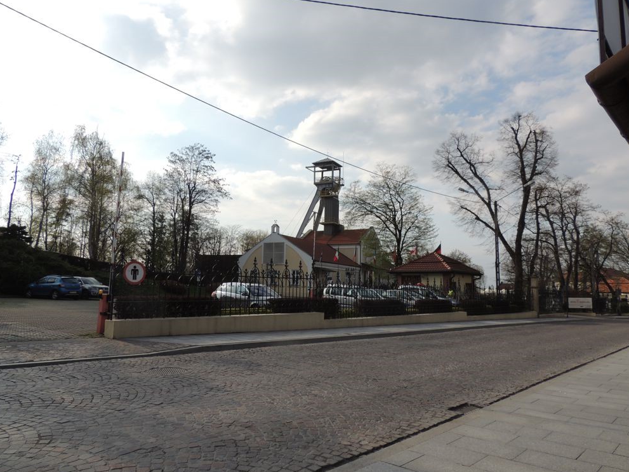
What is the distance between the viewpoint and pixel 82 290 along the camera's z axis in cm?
2989

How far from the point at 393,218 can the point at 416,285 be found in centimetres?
2226

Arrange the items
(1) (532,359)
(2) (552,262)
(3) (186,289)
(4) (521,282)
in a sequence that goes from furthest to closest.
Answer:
(2) (552,262), (4) (521,282), (3) (186,289), (1) (532,359)

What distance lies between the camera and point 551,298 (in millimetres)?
39676

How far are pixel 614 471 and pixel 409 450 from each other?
175cm

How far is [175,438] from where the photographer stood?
180 inches

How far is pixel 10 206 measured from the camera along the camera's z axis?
44989 millimetres

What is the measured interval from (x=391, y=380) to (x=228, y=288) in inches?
357

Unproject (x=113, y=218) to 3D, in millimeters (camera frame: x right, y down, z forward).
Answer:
(-18997, -1615, 43138)

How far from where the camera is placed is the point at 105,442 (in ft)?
14.4

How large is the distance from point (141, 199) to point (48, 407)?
43.5 meters

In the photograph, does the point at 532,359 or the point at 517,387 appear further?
the point at 532,359

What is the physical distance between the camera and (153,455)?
409cm

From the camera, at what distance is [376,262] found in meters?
46.3

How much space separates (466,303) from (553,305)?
1721cm

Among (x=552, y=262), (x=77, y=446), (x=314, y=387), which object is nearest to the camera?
(x=77, y=446)

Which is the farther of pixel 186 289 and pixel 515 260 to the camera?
pixel 515 260

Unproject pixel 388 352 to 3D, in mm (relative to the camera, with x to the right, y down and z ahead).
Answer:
(1949, 3049, 11985)

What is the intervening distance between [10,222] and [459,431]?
167ft

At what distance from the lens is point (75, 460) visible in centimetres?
390

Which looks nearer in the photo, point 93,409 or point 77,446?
point 77,446

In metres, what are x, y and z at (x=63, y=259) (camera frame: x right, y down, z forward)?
(-20.24, 1.90, 36.89)

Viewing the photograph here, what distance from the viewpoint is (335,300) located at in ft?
61.8
